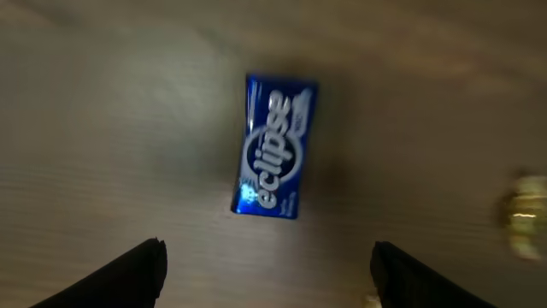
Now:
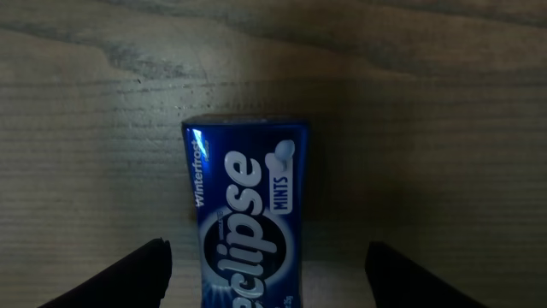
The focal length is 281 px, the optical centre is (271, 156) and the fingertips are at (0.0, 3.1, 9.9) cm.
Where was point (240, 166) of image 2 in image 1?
[278, 101]
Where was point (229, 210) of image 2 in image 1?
[267, 127]
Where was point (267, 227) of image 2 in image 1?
[288, 142]
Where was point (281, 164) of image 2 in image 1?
[302, 103]
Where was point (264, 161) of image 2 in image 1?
[292, 99]
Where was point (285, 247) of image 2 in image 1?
[296, 157]
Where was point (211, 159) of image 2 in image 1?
[261, 95]
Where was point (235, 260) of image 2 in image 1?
[265, 161]
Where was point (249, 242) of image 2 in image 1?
[275, 150]
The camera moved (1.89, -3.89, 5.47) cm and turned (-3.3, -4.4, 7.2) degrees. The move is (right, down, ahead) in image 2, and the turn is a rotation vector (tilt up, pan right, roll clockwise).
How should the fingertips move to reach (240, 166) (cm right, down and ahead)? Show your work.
Same point in image 1: (278, 101)
Lens distortion: small
Without the rotation = (278, 101) rotated by (3.3, 4.4, -7.2) degrees = (292, 82)
Disparity in y = 82 - 166 = -84 px
Pixels from centre = 82 - 156 = -74 px
Depth = (focal length × move down - pixels from centre × move ahead) / disparity = (281 × (-3.89) - (-74) × 5.47) / (-84) = (-1093.09 - (-404.78)) / (-84) = -688.31 / (-84) = 8.2 cm
Right of the camera = (x - centre x) × depth / focal length = (240 - 271) × 8.2 / 281 = -0.9 cm
Down from the camera = (y - centre y) × depth / focal length = (166 - 156) × 8.2 / 281 = 0.3 cm
From the fingertips = (right, down, depth) - fingertips = (-0.9, 0.3, 8.2) - (0.0, 3.1, 9.9) = (-0.9, -2.8, -1.7) cm
Between the fingers? no
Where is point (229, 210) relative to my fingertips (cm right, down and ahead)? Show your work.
Same point in image 1: (267, 127)
Lens distortion: small
Without the rotation = (267, 127) rotated by (3.3, 4.4, -7.2) degrees = (284, 110)
Disparity in y = 110 - 210 = -100 px
Pixels from centre = 110 - 156 = -46 px
Depth = (focal length × move down - pixels from centre × move ahead) / disparity = (281 × (-3.89) - (-46) × 5.47) / (-100) = (-1093.09 - (-251.62)) / (-100) = -841.47 / (-100) = 8.4 cm
Right of the camera = (x - centre x) × depth / focal length = (229 - 271) × 8.4 / 281 = -1.3 cm
Down from the camera = (y - centre y) × depth / focal length = (210 - 156) × 8.4 / 281 = 1.6 cm
From the fingertips = (right, down, depth) - fingertips = (-1.3, 1.6, 8.4) - (0.0, 3.1, 9.9) = (-1.3, -1.5, -1.5) cm
Between the fingers? no
